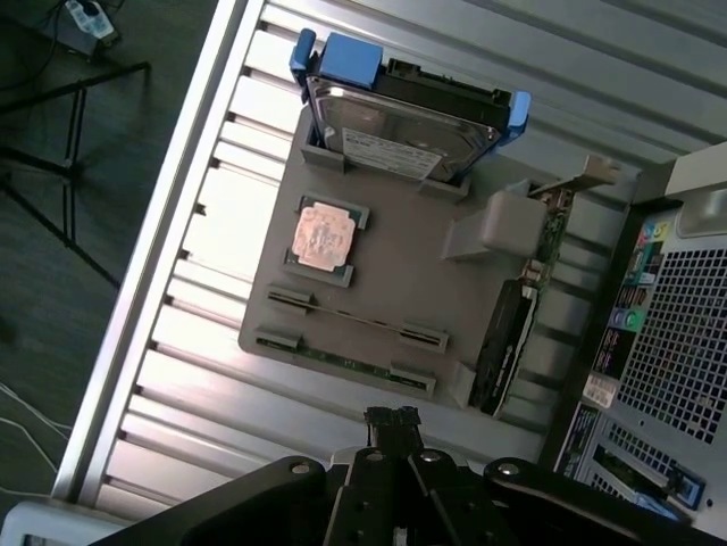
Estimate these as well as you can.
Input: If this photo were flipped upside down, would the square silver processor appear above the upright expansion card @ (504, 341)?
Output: No
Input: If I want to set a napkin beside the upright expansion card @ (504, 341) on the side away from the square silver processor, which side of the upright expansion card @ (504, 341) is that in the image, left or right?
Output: Right
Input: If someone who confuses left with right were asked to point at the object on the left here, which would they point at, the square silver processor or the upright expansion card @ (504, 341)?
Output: The upright expansion card
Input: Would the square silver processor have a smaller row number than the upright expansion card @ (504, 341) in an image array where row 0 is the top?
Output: Yes
